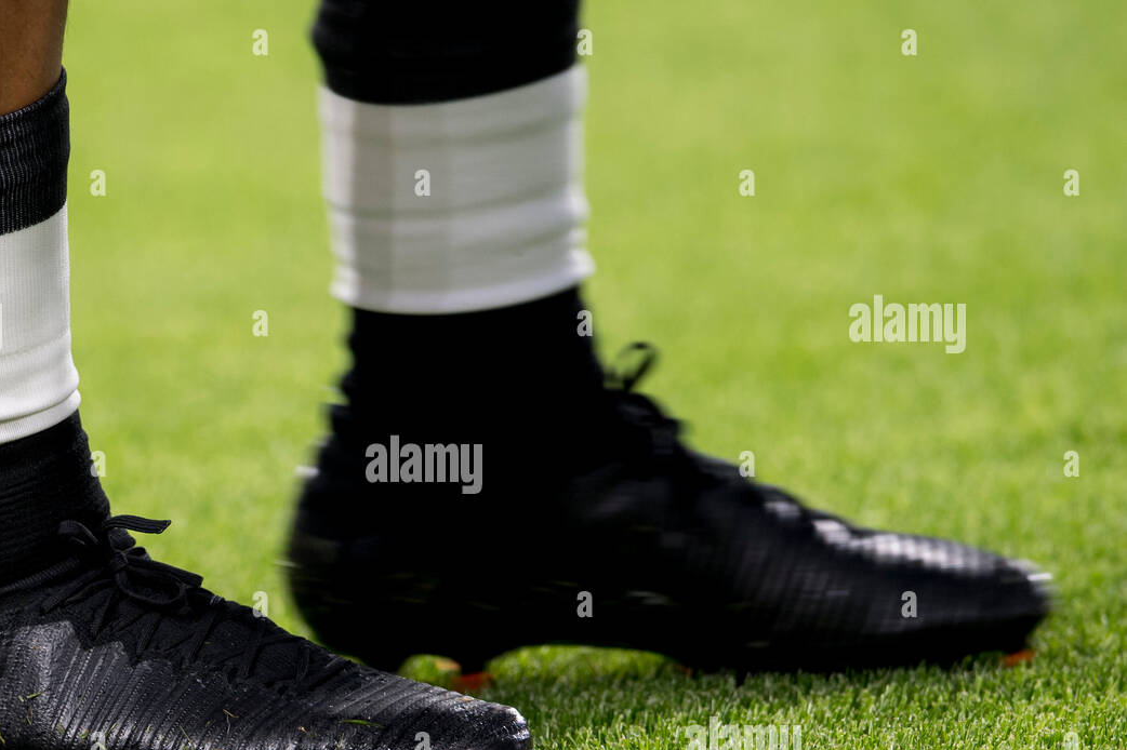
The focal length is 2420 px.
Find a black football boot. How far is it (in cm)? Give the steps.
Position in the image: (625, 554)
Opposite edges: (299, 516), (1047, 605)
Size in pixels = sqrt((1047 - 299)^2 + (605 - 516)^2) = 753 px
True size: about 30.4 cm
Distance = focal length * true size / size in pixels = 2420 * 30.4 / 753 = 97.7 cm
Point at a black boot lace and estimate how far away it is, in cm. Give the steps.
Position in the image: (170, 603)
Opposite edges: (60, 533), (327, 679)
Size in pixels = sqrt((327 - 60)^2 + (679 - 533)^2) = 304 px
True size: about 11.2 cm
Distance = focal length * true size / size in pixels = 2420 * 11.2 / 304 = 89.2 cm
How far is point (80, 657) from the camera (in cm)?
87.4
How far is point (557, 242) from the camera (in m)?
0.981
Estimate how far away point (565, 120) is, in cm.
98.7
